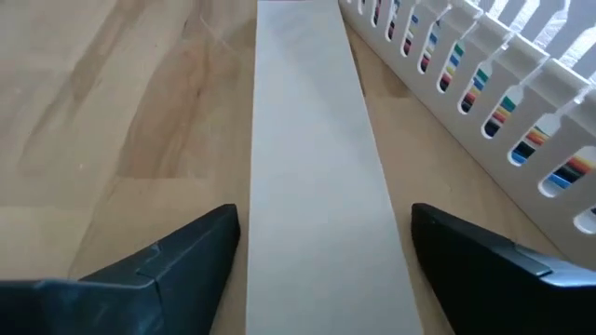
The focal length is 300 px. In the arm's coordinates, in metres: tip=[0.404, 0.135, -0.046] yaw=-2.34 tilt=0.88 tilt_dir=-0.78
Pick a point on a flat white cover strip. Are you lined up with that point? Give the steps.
Flat white cover strip: pixel (317, 159)
Where the gripper would land if it went straight down: (326, 219)
Gap right in the picture ≈ -0.003 m
Gap up in the picture ≈ 0.022 m
Picture right, in the arm's axes = (cos(yaw), sin(yaw)) = (cos(-2.34), sin(-2.34)) = (-0.696, -0.718)
Picture up, in the arm's axes = (-sin(yaw), cos(yaw)) = (0.718, -0.696)
Move = gap right × picture right + gap up × picture up = -0.003 × (-0.696, -0.718) + 0.022 × (0.718, -0.696) = (0.018, -0.013) m
Target = tip + move = (0.404, 0.135) + (0.018, -0.013) = (0.422, 0.122) m
Distance to move = √(0.018² + (-0.013)²) = 0.022 m
Lined up (within 0.02 m)? 0.022 ≥ 0.02, so no
